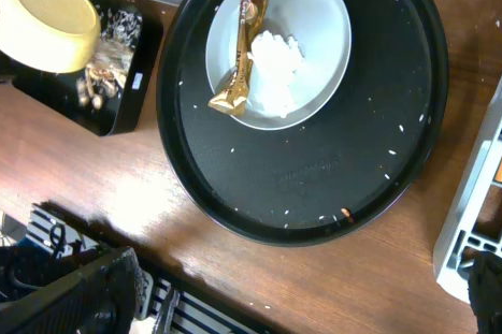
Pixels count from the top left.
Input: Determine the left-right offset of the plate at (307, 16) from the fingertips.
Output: Probably 0.003 meters right.
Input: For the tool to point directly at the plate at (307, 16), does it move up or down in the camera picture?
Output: Up, in its own frame.
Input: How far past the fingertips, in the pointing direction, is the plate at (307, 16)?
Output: About 0.352 meters, forward only.
